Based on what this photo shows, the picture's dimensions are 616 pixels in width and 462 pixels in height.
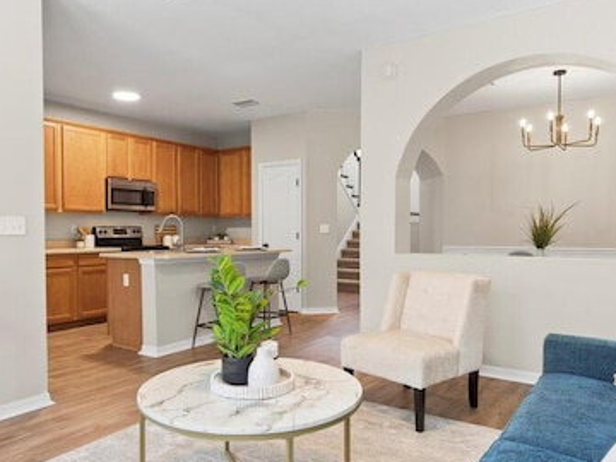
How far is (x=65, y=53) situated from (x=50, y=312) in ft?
9.23

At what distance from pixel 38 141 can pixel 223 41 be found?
1834 mm

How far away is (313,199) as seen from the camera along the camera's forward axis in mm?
6896

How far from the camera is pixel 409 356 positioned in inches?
113

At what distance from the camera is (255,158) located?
735 cm

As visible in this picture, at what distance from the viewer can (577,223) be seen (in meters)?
6.59

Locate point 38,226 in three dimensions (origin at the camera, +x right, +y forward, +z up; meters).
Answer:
(-1.71, 3.15, 0.03)

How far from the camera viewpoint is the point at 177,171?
7.42 meters

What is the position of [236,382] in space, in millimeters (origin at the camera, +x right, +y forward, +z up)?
(-286, 2005, -608)

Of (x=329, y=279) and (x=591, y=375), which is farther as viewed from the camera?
(x=329, y=279)

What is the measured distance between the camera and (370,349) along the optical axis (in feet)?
10.2

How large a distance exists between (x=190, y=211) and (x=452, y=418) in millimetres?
5508

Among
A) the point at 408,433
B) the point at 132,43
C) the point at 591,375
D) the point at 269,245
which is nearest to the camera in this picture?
the point at 591,375

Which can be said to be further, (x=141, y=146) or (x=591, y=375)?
(x=141, y=146)

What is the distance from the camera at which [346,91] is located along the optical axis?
5968mm

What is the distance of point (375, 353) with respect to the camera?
120 inches

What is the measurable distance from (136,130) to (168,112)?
64cm

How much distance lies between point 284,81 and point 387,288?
257 cm

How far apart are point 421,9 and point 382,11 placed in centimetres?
28

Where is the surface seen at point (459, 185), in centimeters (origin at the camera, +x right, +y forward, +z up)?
(214, 736, 64)

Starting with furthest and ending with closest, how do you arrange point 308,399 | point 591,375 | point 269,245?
point 269,245, point 591,375, point 308,399

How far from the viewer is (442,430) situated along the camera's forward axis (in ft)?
9.46
